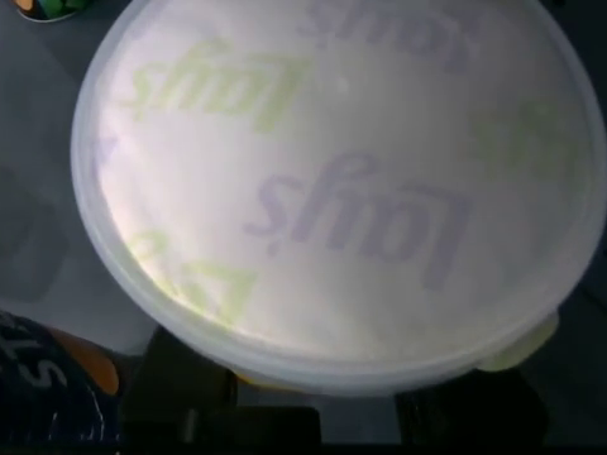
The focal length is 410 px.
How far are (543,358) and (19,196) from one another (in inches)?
13.57

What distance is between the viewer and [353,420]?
0.722 ft

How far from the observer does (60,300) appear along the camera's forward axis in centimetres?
24.2

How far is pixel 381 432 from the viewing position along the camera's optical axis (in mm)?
220

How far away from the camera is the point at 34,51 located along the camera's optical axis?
0.333 metres

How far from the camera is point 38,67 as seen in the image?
1.064 ft

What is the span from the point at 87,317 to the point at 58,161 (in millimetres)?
122

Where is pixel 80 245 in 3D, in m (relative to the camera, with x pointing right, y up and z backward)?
(-0.145, -0.012, -0.258)

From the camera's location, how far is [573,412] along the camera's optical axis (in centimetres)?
23.2

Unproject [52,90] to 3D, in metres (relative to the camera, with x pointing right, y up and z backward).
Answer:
(-0.200, 0.109, -0.314)

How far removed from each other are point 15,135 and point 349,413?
0.300 meters

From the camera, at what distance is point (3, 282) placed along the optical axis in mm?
244

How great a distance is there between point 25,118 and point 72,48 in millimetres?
78

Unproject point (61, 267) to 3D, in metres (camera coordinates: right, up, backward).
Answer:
(-0.153, -0.025, -0.251)

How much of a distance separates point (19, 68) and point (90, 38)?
0.062 metres

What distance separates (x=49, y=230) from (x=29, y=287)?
0.129 feet

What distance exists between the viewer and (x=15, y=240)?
0.257 metres

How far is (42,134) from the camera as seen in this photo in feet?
0.968
